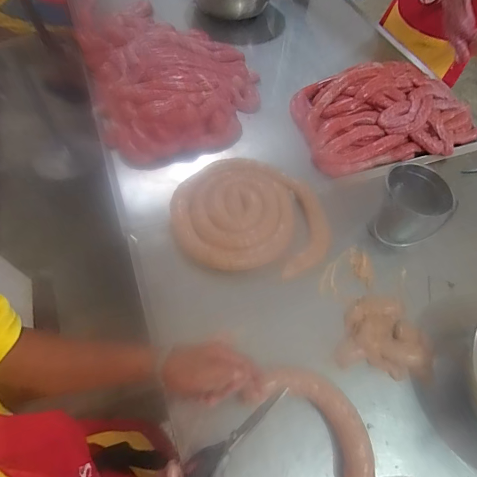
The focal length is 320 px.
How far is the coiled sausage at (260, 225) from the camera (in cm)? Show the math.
Endpoints: (170, 220), (327, 220)
Actual span ~ 33.7 cm
Span in the image = 327 - 170 = 157 px
Distance = focal length * actual span / span in the image = 320 * 33.7 / 157 = 68.7 cm
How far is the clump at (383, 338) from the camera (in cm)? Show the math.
Endpoints: (336, 355), (430, 355)
Actual span ~ 17.3 cm
Span in the image = 430 - 336 = 94 px
Distance = focal length * actual span / span in the image = 320 * 17.3 / 94 = 58.9 cm
